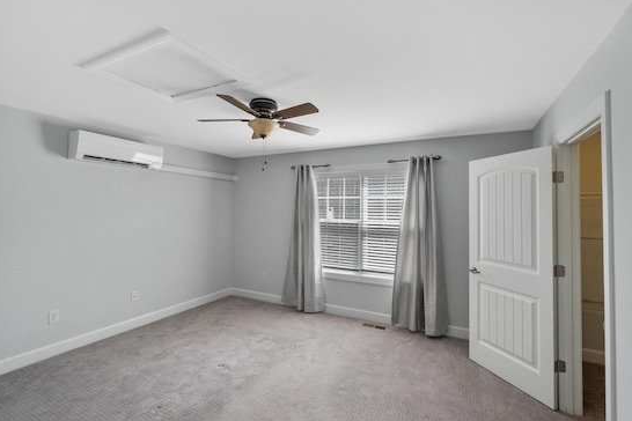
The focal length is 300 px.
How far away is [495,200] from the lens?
2.65 metres

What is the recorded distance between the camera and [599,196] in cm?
294

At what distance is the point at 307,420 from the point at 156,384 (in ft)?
4.44

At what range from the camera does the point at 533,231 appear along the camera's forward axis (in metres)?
2.32

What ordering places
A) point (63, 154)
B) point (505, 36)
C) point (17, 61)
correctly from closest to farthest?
1. point (505, 36)
2. point (17, 61)
3. point (63, 154)

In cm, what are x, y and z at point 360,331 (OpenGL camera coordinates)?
(55, -149, -356)

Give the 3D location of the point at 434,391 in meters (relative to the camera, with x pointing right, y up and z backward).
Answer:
(0.97, -1.47, -2.32)

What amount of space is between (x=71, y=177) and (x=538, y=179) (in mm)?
4359

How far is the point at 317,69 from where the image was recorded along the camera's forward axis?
197cm

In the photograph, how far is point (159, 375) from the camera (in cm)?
262

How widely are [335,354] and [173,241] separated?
271 cm

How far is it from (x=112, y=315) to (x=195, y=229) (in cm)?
149

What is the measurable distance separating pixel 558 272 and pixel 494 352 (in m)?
0.94

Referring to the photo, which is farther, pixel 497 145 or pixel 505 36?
pixel 497 145

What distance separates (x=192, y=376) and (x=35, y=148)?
2.59 meters

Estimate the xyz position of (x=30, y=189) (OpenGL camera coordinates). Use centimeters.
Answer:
(-265, 19, -291)

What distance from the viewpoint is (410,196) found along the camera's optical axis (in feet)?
12.0

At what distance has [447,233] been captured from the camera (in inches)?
138

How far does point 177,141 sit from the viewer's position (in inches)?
159

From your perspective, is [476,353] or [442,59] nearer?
[442,59]

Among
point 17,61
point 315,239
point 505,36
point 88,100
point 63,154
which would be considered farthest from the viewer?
point 315,239

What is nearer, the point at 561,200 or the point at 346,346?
the point at 561,200

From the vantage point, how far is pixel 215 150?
4560 millimetres
